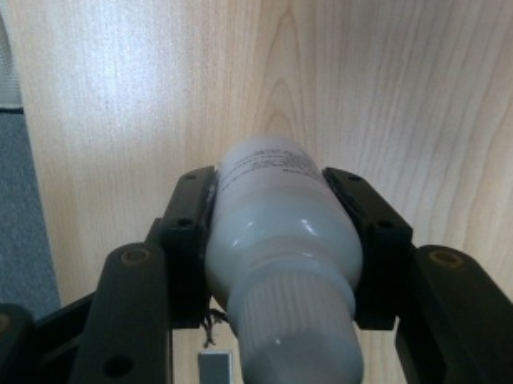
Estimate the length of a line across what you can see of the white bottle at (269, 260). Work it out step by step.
Actual span ~ 3.2 cm
Edge pixels: (206, 261), (361, 259)
Span in pixels = sqrt((361 - 206)**2 + (261 - 259)**2) = 155 px
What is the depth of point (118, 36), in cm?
16.6
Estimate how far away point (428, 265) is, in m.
0.069
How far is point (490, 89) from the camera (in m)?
0.176
